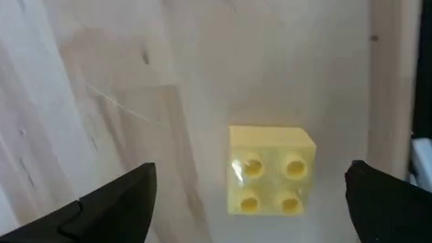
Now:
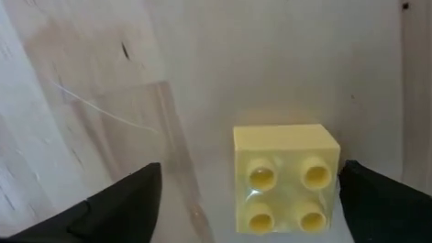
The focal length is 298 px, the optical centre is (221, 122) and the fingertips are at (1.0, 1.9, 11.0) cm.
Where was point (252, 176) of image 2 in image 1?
[243, 167]
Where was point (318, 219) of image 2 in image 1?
[295, 204]
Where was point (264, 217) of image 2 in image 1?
[252, 201]
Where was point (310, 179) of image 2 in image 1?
[290, 171]
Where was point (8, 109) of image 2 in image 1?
[39, 99]
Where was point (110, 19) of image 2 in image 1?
[133, 30]
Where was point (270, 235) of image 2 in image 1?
[255, 216]
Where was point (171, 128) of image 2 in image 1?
[177, 124]
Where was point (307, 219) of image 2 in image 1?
[286, 204]
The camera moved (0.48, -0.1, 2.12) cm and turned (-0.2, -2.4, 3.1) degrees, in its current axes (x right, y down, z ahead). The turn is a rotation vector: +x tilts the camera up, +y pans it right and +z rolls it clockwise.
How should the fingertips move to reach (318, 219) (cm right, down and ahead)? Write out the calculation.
In image 1: (295, 204)
Lens distortion: small
Corrected for the turn = (295, 204) rotated by (0.2, 2.4, -3.1) degrees = (313, 199)
Disparity in y = 199 - 219 = -20 px
Pixels from centre = 199 - 122 = 77 px
Depth = (focal length · move down - pixels from centre · move ahead) / disparity = (298 · (-0.1) - 77 · 2.12) / (-20) = (-29.8 - 163.24) / (-20) = -193.04 / (-20) = 9.7 cm
Right of the camera = (x - centre x) · depth / focal length = (318 - 221) · 9.7 / 298 = 3.2 cm
Down from the camera = (y - centre y) · depth / focal length = (219 - 122) · 9.7 / 298 = 3.2 cm
From the fingertips = (right, down, depth) - fingertips = (3.2, 3.2, 9.7) - (1.0, 1.9, 11.0) = (2.2, 1.3, -1.3) cm
Between the fingers? maybe
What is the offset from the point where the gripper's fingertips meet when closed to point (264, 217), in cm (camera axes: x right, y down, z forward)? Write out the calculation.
In image 1: (252, 201)
Lens distortion: small
Corrected for the turn = (252, 201) rotated by (0.2, 2.4, -3.1) degrees = (269, 198)
Disparity in y = 198 - 217 = -19 px
Pixels from centre = 198 - 122 = 76 px
Depth = (focal length · move down - pixels from centre · move ahead) / disparity = (298 · (-0.1) - 76 · 2.12) / (-19) = (-29.8 - 161.12) / (-19) = -190.92 / (-19) = 10.0 cm
Right of the camera = (x - centre x) · depth / focal length = (264 - 221) · 10.0 / 298 = 1.4 cm
Down from the camera = (y - centre y) · depth / focal length = (217 - 122) · 10.0 / 298 = 3.2 cm
From the fingertips = (right, down, depth) - fingertips = (1.4, 3.2, 10.0) - (1.0, 1.9, 11.0) = (0.4, 1.3, -1.0) cm
Between the fingers? yes
